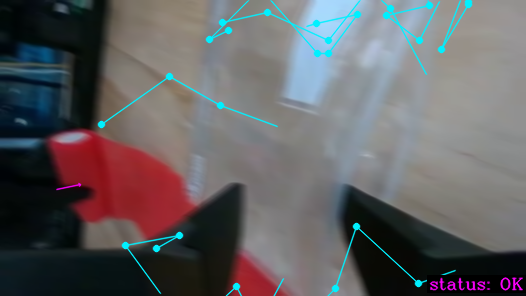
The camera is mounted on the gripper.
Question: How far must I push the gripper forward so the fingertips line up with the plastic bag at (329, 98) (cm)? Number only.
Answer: 4.5

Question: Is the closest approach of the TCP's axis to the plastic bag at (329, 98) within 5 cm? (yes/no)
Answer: yes

